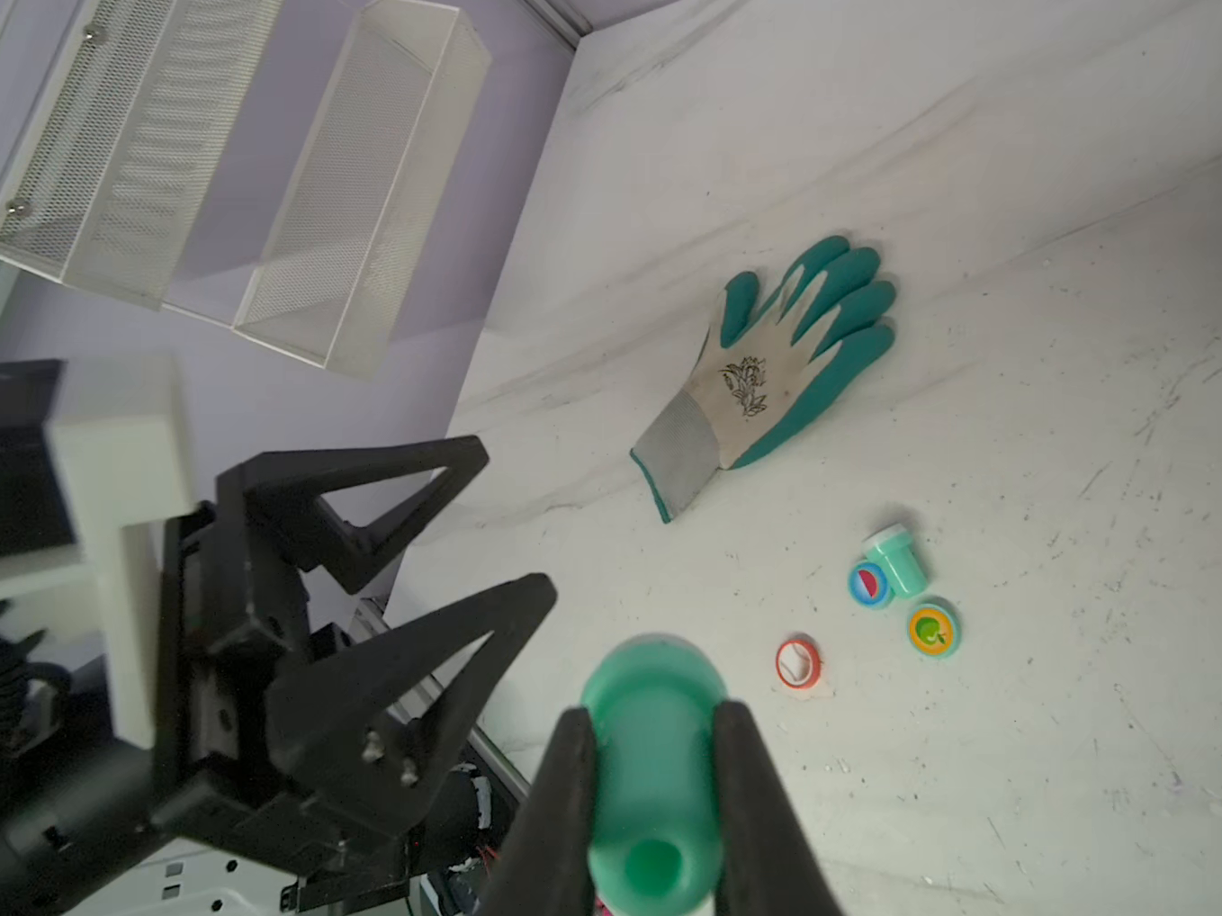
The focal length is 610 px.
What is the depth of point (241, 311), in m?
0.574
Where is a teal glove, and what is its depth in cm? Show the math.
Location: (782, 355)
Opposite edges: (631, 455), (877, 271)
Apparent size = sqrt((877 - 631)^2 + (455 - 271)^2) = 307 px
True size ≈ 22.3 cm
Distance = focal length * true size / apparent size = 610 * 22.3 / 307 = 44.3 cm
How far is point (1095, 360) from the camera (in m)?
0.315
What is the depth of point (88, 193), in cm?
48.7
